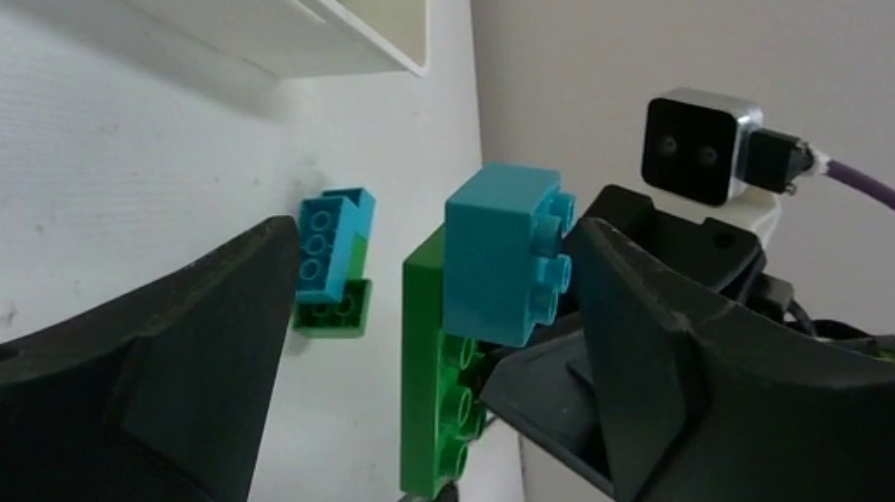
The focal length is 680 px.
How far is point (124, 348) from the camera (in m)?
0.076
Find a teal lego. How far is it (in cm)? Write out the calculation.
Pixel: (508, 221)
Edges: (502, 343), (512, 165)
Span in pixels = √((512 − 502)² + (343 − 165)²) = 178 px
Actual span ≈ 4.1 cm
Depth = focal length × actual span / span in pixels = 680 × 4.1 / 178 = 15.7 cm
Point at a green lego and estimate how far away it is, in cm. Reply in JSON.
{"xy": [442, 412], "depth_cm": 16.7}
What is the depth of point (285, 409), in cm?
39.7
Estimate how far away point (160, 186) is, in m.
0.324
